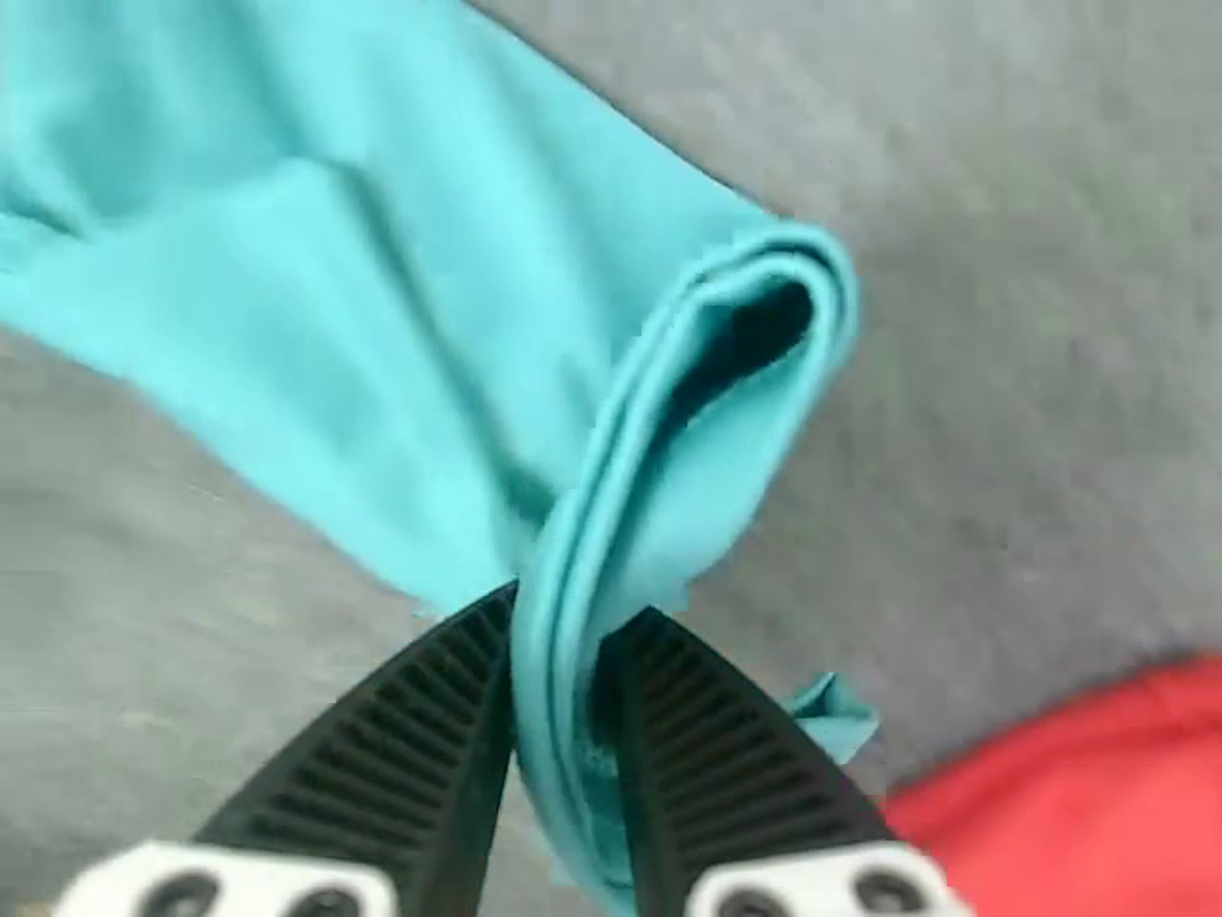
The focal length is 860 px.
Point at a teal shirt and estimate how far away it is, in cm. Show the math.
Location: (365, 287)
Edges: (276, 499), (641, 129)
Span in pixels = √((641 − 276)² + (499 − 129)²) = 520 px
True span ≈ 13.7 cm
Distance = focal length × true span ÷ span in pixels = 860 × 13.7 ÷ 520 = 22.7 cm
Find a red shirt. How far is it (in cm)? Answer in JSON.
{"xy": [1089, 812], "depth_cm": 26.2}
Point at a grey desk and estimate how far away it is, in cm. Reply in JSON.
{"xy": [1032, 287], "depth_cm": 24.3}
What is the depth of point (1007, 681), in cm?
27.6
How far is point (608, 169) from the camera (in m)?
0.211
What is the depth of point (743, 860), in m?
0.080
